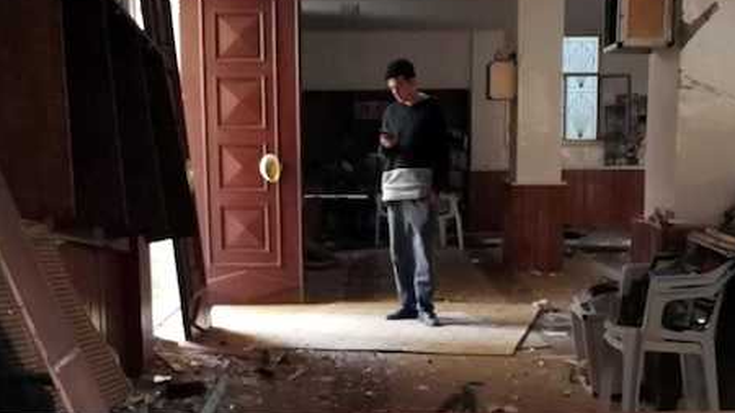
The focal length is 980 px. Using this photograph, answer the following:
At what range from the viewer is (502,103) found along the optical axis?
11466 mm

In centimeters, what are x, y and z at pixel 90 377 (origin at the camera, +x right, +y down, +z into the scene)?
(-74, 46, 264)

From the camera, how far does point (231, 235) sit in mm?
6650

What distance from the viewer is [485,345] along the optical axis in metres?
5.25

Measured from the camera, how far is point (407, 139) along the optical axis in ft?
19.3

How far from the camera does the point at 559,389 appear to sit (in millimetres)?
4330

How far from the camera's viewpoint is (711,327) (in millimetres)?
3582

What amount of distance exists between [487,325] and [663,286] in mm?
2313

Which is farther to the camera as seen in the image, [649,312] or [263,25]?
[263,25]

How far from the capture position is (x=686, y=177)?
414 centimetres

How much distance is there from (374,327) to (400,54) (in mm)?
6704

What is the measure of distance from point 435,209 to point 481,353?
122 cm

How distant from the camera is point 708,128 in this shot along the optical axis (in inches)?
162

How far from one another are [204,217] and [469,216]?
18.3 ft

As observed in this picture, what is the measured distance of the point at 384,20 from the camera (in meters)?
10.9

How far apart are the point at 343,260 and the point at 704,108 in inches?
219

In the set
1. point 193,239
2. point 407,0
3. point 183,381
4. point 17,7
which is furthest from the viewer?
point 407,0

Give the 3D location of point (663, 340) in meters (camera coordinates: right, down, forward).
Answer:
(1.11, 0.50, 3.60)

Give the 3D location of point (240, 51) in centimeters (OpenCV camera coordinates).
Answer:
(-82, -101, 656)

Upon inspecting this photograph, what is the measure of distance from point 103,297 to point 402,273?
231cm

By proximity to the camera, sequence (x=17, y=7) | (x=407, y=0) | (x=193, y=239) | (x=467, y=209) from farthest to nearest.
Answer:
(x=467, y=209) > (x=407, y=0) > (x=193, y=239) > (x=17, y=7)

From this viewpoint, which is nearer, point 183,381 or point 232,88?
point 183,381

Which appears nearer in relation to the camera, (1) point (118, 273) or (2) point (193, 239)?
(1) point (118, 273)
